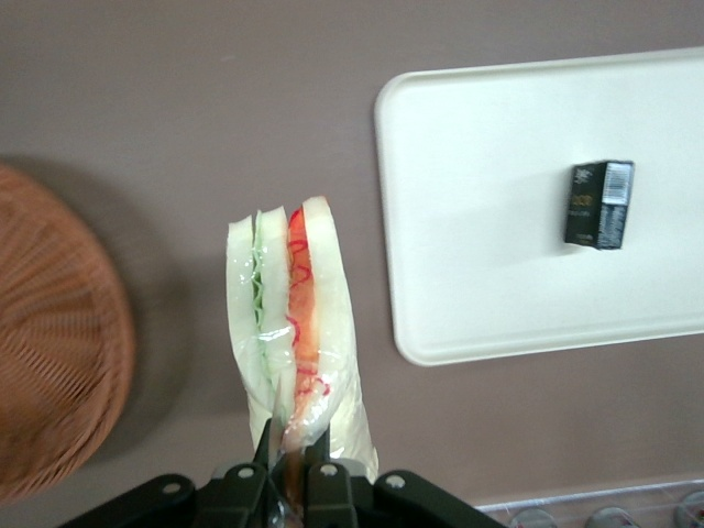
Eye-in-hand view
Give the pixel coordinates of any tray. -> column 462, row 243
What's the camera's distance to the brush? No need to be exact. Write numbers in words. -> no brush visible
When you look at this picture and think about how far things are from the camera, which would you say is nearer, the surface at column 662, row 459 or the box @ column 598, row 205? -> the box @ column 598, row 205
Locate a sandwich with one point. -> column 296, row 330
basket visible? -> yes
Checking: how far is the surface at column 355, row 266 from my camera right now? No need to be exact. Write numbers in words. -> sixteen inches
